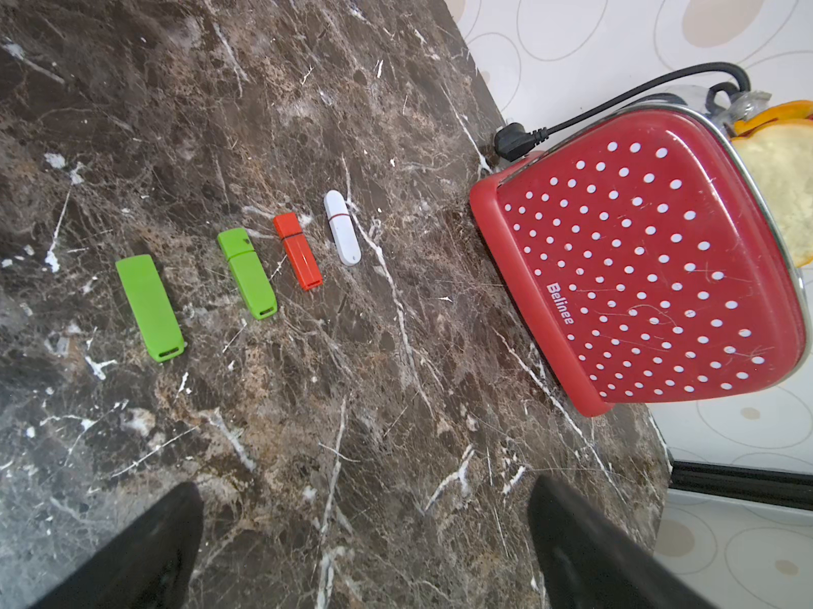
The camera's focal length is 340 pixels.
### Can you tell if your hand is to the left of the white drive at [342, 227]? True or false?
False

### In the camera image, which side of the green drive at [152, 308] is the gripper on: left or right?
Right

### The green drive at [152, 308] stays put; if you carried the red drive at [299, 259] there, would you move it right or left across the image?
Left

